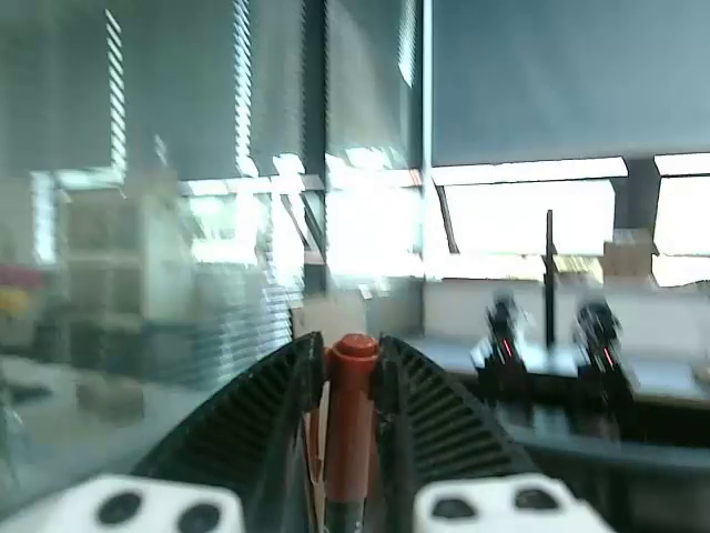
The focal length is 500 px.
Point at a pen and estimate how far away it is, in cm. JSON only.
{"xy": [354, 399], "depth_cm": 12.9}
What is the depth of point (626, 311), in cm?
184.8
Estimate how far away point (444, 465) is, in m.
0.089
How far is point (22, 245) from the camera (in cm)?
75.4
